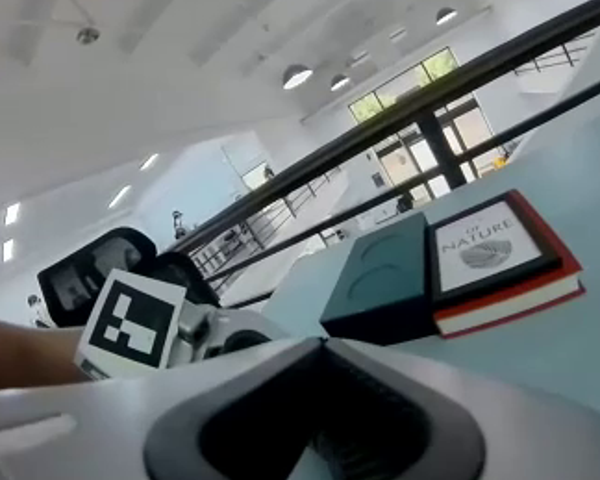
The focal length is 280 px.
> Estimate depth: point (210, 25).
338.9 centimeters
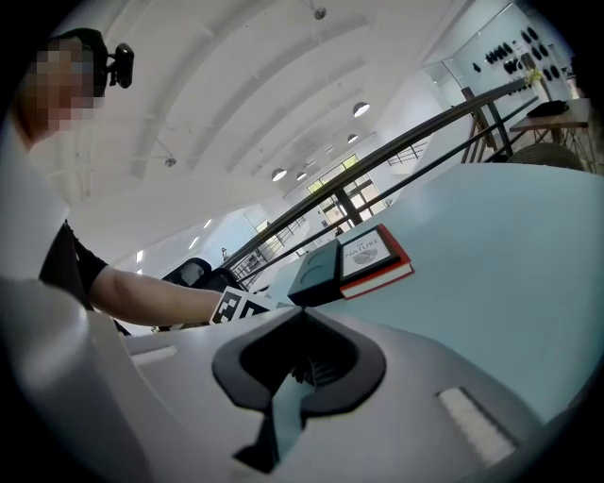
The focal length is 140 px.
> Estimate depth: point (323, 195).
80.4 centimeters
